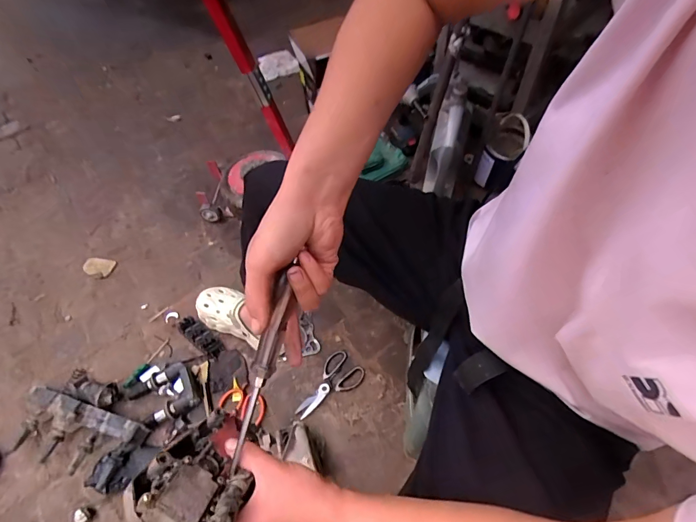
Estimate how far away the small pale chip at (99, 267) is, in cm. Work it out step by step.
Opposite edges: (82, 265), (114, 270)
Actual size ≈ 9.1 cm
Apparent size = √((114 − 82)² + (270 − 265)²) = 32 px
Focal length ≈ 380 px
Distance from the camera = focal length × actual size / apparent size = 380 × 9.1 / 32 = 108.1 cm
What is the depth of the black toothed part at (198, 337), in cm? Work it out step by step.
Opposite edges: (179, 319), (220, 353)
Actual size ≈ 13.4 cm
Apparent size = √((220 − 179)² + (353 − 319)²) = 53 px
Distance from the camera = focal length × actual size / apparent size = 380 × 13.4 / 53 = 96.1 cm
